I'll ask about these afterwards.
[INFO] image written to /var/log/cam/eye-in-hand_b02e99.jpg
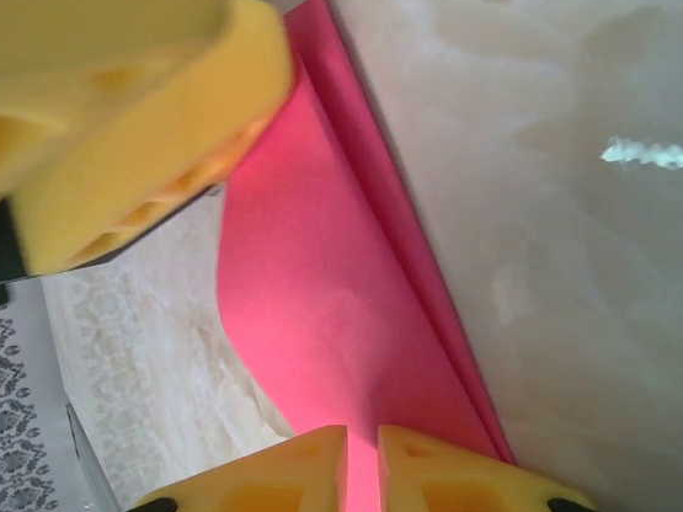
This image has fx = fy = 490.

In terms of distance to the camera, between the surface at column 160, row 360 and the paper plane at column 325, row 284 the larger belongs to the surface at column 160, row 360.
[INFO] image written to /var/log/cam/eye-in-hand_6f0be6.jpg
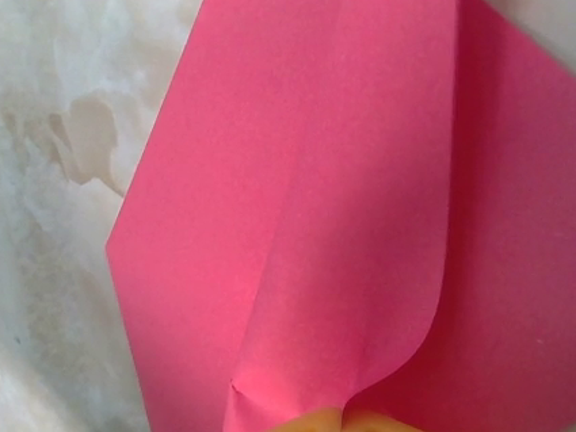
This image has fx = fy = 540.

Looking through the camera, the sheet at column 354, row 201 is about 89 millimetres away.
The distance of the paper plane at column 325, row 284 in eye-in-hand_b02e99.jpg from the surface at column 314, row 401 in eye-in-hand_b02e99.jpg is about 32 millimetres.
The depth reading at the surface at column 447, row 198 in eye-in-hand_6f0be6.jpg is 78 millimetres.
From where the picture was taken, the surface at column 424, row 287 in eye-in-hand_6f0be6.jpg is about 84 millimetres away.
